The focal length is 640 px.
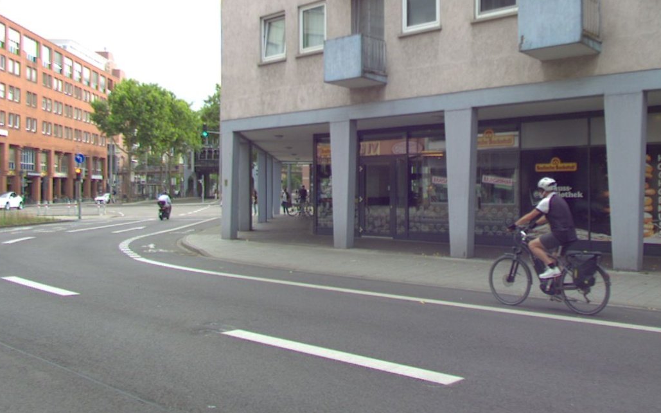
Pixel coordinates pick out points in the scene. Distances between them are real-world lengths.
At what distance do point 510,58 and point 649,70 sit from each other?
117 inches

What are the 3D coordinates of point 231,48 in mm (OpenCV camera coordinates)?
(-3084, -4882, 20439)

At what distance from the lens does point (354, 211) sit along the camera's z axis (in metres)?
17.2

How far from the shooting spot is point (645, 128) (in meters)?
11.6

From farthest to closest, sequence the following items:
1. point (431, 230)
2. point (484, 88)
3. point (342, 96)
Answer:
1. point (431, 230)
2. point (342, 96)
3. point (484, 88)

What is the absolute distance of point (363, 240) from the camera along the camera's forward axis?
19322 mm

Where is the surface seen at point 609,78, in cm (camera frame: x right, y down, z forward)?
(545, -243, 1200)

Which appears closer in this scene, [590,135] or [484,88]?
[484,88]

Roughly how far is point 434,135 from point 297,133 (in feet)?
15.7

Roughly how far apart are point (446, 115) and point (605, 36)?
5.44 metres

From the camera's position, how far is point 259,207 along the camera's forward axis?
32.4 metres

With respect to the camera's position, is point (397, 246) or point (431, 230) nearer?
point (397, 246)

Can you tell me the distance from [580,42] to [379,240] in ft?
30.4

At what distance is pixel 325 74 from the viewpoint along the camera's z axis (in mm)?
17501

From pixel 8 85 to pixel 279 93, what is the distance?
242 feet

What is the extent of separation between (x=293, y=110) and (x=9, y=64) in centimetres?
7556

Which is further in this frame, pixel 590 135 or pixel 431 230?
pixel 431 230

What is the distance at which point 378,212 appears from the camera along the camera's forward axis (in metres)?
20.8

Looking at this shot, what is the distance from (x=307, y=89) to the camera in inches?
710

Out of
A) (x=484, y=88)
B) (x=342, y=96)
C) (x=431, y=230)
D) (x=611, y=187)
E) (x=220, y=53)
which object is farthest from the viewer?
(x=220, y=53)

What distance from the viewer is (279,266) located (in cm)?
1457

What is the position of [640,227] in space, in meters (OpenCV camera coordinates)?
(5.85, 0.38, 11.65)

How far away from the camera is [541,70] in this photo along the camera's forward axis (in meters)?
13.0
